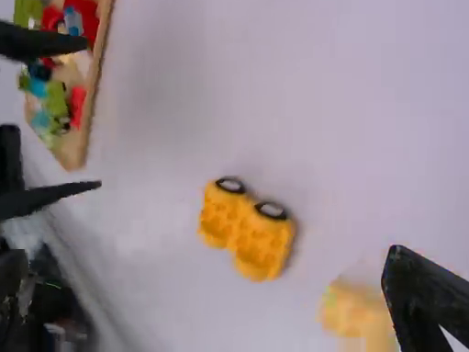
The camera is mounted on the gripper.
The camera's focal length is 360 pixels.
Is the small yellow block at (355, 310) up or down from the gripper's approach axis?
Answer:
down
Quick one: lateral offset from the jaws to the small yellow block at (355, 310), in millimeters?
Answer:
99 millimeters to the right
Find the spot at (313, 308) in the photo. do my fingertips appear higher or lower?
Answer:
higher
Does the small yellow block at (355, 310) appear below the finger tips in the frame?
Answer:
yes
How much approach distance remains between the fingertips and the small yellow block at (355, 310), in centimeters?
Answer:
9.4 centimeters
